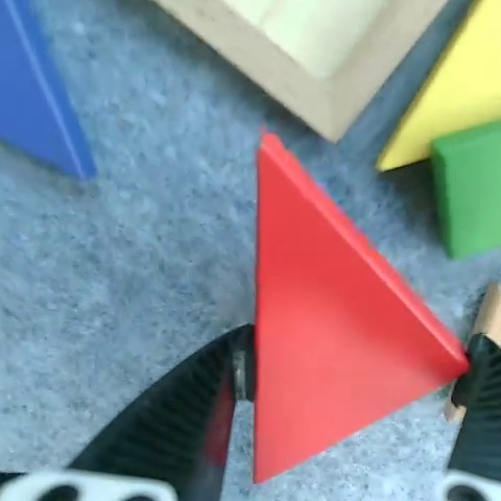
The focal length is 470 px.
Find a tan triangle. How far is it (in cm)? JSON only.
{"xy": [498, 320], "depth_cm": 13.5}
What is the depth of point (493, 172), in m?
0.11
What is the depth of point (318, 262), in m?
0.09
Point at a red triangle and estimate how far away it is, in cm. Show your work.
Pixel: (352, 347)
Endpoints: (257, 308), (429, 310)
Span in pixels = sqrt((429 - 257)**2 + (310 - 308)**2) = 172 px
True span ~ 3.8 cm
Distance = focal length * true span / span in pixels = 470 * 3.8 / 172 = 10.4 cm
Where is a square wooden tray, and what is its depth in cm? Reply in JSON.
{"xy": [321, 56], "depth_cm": 11.0}
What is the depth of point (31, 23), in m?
0.11
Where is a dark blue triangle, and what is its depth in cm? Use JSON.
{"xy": [6, 86], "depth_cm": 11.1}
